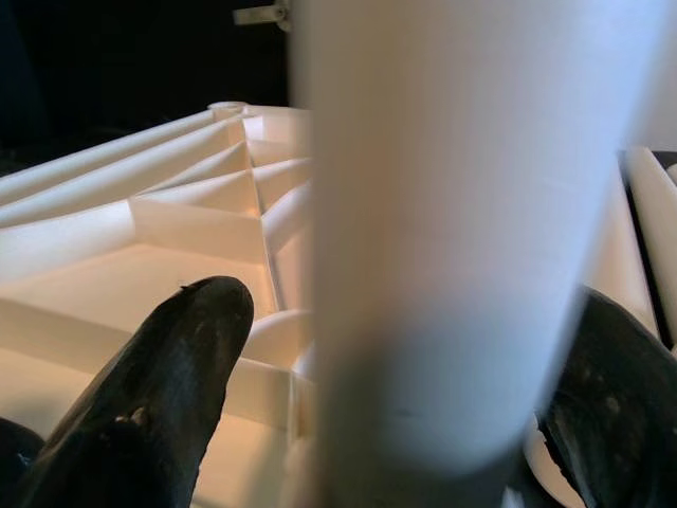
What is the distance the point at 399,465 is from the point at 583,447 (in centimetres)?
3.0

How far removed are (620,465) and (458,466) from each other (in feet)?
0.076

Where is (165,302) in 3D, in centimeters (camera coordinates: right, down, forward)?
(-3.2, 1.0, 7.9)

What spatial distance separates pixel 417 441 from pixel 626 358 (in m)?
0.035

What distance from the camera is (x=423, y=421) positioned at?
65mm

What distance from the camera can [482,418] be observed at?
0.066 meters

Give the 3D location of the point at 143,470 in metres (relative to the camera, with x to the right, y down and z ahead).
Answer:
(-0.027, 0.032, 0.060)

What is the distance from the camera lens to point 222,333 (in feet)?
0.274

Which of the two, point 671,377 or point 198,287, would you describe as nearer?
point 671,377

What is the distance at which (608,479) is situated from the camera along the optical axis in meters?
0.064

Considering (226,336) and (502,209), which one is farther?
(226,336)

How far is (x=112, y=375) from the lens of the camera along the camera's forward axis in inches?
2.52

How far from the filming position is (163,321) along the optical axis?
7.3 cm

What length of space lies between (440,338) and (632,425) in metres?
0.031

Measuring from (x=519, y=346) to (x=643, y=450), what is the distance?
0.021m

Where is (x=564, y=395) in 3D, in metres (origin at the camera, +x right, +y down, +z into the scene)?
(0.038, 0.025, 0.071)

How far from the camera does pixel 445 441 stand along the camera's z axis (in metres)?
0.066

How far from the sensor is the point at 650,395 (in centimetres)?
6.0

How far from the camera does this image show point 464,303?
58 mm
